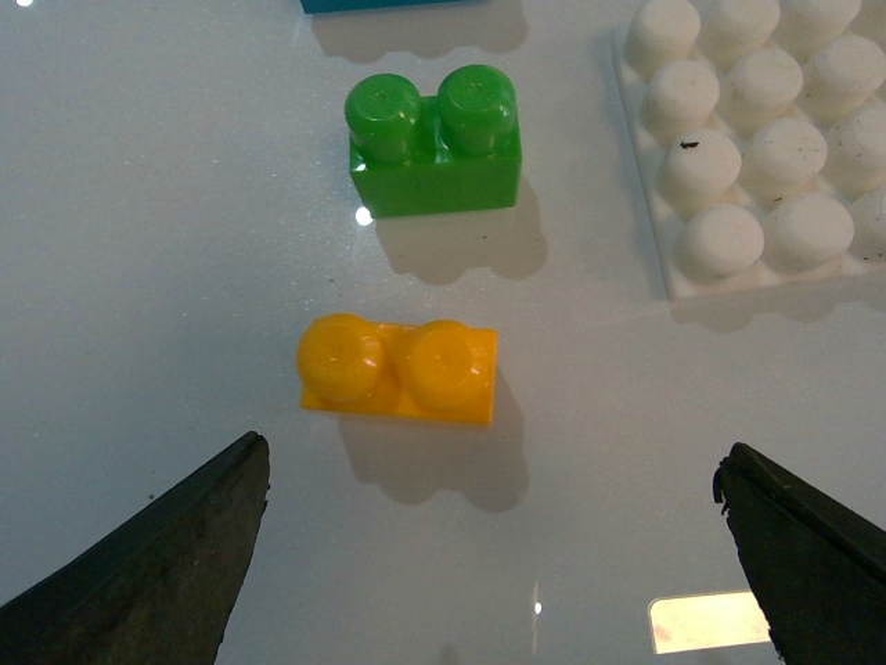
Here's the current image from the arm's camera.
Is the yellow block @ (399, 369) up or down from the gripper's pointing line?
down
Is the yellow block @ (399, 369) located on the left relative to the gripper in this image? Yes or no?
yes
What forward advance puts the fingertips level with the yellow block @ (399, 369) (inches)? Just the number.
2.8
